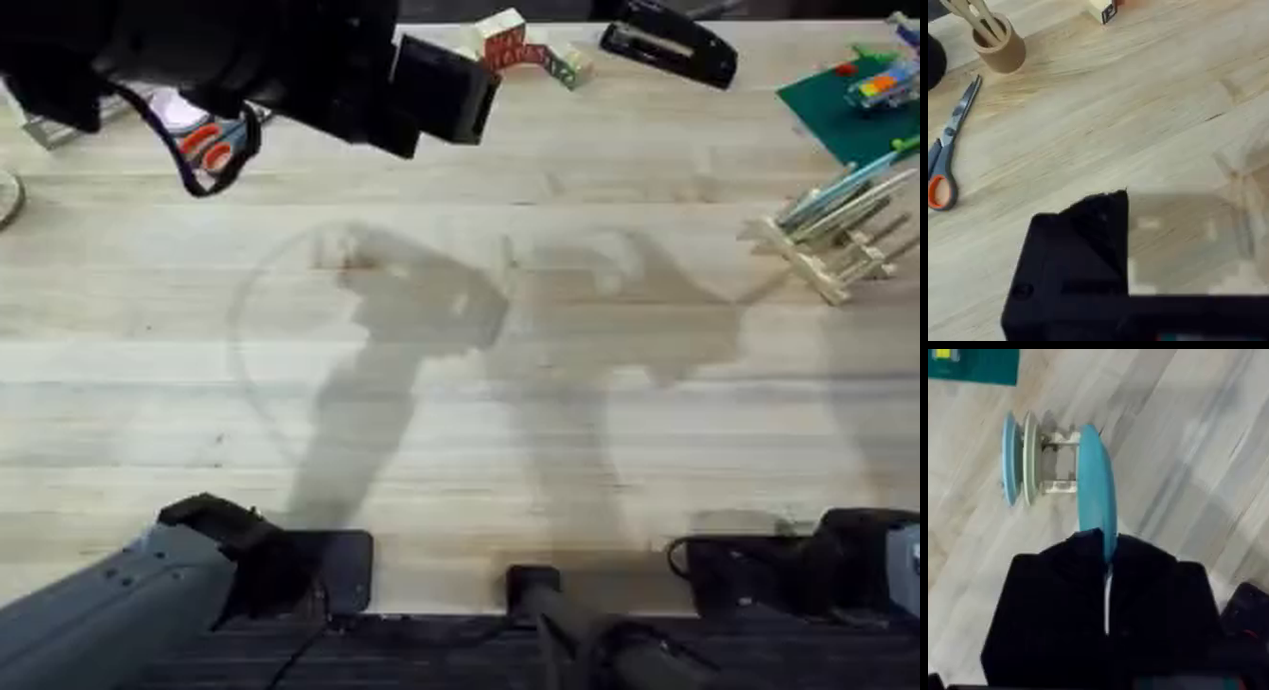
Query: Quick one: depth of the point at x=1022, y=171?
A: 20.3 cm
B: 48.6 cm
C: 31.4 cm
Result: B
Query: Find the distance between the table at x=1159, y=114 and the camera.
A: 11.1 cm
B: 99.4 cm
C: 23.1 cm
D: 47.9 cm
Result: D
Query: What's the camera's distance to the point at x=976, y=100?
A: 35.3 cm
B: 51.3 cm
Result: B
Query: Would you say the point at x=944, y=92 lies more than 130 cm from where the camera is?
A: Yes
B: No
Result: B
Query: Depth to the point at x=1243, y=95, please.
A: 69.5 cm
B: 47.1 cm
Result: B
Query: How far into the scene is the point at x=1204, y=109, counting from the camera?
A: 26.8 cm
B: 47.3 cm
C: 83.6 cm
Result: B
